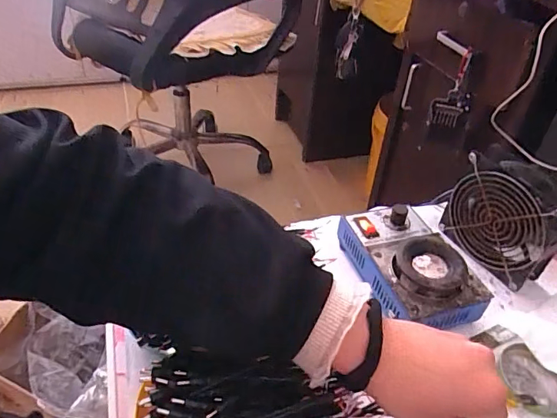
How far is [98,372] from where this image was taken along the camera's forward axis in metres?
0.649

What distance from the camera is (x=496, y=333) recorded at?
17.68 inches

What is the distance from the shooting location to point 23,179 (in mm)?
270

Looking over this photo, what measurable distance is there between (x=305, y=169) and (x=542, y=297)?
1.092 m

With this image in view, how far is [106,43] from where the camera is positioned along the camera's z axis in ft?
3.503

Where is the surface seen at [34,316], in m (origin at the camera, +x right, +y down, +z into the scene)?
(-0.395, 0.175, 0.735)

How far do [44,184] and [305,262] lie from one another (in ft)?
0.563

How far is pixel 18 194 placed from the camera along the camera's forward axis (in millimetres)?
278

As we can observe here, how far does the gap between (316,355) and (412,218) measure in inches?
10.87

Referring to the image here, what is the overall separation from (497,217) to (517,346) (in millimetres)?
135

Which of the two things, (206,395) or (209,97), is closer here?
(206,395)

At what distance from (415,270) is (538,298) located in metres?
0.167

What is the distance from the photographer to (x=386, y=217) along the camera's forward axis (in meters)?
0.509

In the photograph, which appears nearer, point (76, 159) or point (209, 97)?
point (76, 159)

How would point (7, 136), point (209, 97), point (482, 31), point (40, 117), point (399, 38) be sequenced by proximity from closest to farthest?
point (7, 136) → point (40, 117) → point (482, 31) → point (399, 38) → point (209, 97)

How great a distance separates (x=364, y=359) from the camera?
11.05 inches

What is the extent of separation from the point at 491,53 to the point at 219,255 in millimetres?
655

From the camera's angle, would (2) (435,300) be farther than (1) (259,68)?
No

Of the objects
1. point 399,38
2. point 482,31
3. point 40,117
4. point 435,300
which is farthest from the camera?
point 399,38

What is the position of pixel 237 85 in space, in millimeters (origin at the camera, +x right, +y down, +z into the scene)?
(-147, -448, 1639)

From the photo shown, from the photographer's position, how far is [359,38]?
3.731 feet

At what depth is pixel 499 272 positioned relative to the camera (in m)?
0.509

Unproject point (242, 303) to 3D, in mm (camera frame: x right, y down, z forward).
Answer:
(-25, 65, 309)
